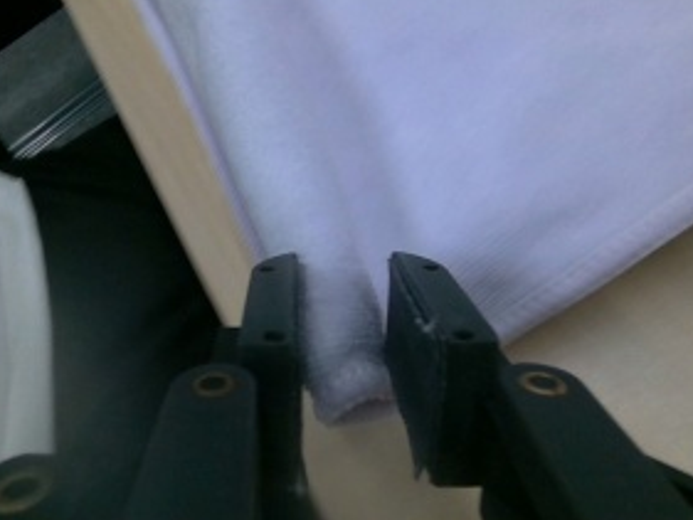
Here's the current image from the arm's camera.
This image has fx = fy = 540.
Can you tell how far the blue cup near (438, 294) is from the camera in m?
No blue cup in view, so I can't say.
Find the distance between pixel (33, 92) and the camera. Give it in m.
1.462 m
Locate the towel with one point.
(541, 104)
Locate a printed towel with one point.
I don't see any printed towel in this image.
